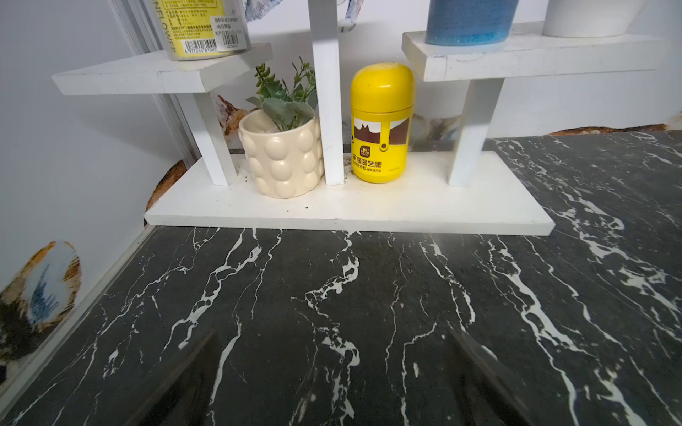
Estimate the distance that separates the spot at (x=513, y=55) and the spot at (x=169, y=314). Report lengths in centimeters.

33.7

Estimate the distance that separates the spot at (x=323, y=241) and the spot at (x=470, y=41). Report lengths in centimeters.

21.6

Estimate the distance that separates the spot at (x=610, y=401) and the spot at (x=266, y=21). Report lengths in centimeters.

53.3

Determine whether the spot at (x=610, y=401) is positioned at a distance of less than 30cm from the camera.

yes

